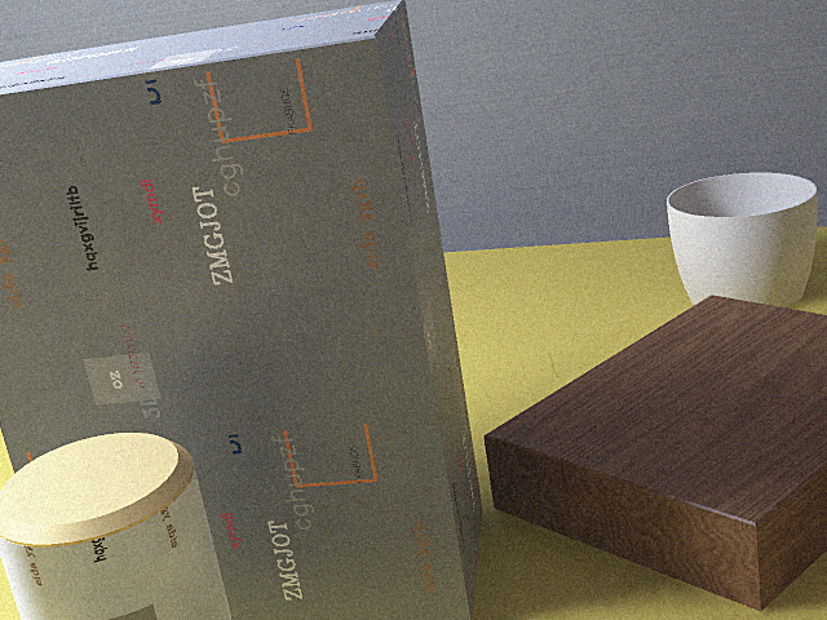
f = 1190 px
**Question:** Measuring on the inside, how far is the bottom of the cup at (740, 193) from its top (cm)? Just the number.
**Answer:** 6.1

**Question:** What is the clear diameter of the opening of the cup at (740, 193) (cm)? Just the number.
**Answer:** 8.3

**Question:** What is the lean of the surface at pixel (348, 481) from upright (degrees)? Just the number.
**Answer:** 0

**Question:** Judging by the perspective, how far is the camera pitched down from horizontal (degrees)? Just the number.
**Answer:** 21

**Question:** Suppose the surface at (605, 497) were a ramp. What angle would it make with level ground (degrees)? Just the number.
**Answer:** 90

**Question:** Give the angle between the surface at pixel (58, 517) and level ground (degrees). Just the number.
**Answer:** 0

